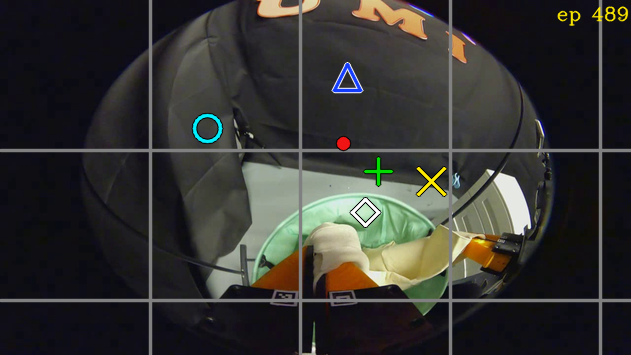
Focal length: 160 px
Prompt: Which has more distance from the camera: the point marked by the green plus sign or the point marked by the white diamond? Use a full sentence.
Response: Comparing the point marked by the white diamond with the point marked by the green plus sign, the object at greater depth is the point marked by the green plus sign.

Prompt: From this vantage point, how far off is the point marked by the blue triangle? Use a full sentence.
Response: The camera's distance to the point marked by the blue triangle comes out to 24.1 in.

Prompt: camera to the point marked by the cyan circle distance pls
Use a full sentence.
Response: The point marked by the cyan circle sits 21.4 in from the camera.

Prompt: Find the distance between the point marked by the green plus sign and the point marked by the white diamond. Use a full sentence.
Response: In the real scene, the point marked by the green plus sign and the point marked by the white diamond are separated by 28.8 in, point to point.

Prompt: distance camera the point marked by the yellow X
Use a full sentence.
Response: The camera's distance to the point marked by the yellow X comes out to 36.8 in.

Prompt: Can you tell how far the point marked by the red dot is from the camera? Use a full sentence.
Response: The point marked by the red dot appears at a camera distance of 35.5 in.

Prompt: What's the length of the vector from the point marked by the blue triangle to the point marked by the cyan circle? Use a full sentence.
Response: The estimated distance from the point marked by the cyan circle to the point marked by the blue triangle is 28.1 in.

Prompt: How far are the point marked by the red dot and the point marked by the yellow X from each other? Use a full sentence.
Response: distance from the point marked by the red dot to the point marked by the yellow X is roughly 28.9 in

